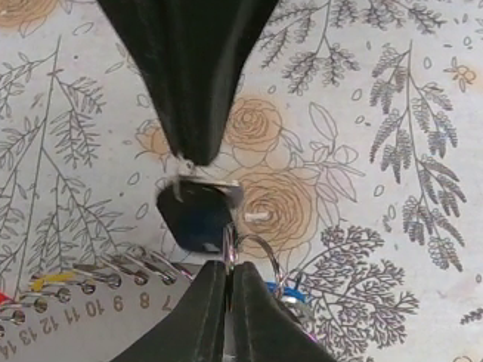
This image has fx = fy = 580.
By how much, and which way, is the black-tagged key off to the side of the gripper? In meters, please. Left by 0.009m
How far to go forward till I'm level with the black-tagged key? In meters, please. 0.024m
